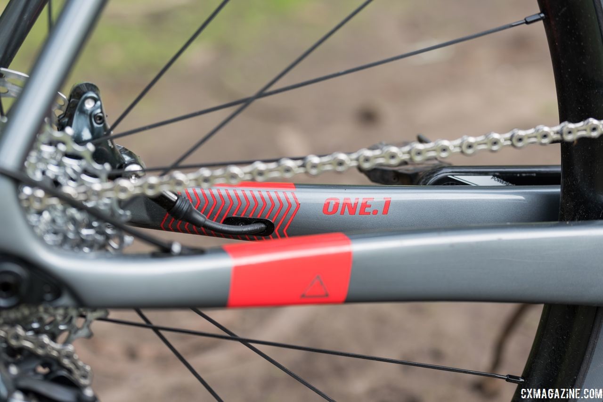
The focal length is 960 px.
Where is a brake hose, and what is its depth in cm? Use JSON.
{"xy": [199, 219], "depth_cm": 48.4}
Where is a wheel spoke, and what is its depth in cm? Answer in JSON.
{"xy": [328, 77], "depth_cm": 50.8}
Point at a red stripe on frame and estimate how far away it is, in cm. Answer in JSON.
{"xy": [290, 270], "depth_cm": 43.4}
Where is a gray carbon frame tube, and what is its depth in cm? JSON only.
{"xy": [353, 206], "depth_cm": 52.3}
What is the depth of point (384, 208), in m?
0.519
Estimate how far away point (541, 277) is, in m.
0.458
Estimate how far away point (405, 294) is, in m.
0.449
